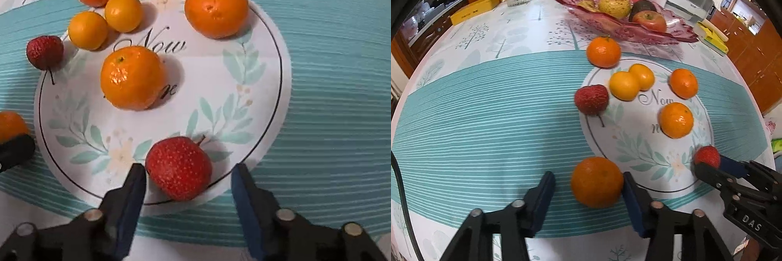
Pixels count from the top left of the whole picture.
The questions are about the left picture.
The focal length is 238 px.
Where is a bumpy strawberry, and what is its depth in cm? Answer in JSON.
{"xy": [179, 168], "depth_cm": 10.7}
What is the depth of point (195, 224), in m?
0.120
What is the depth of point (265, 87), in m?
0.148
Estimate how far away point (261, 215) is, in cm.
7.7
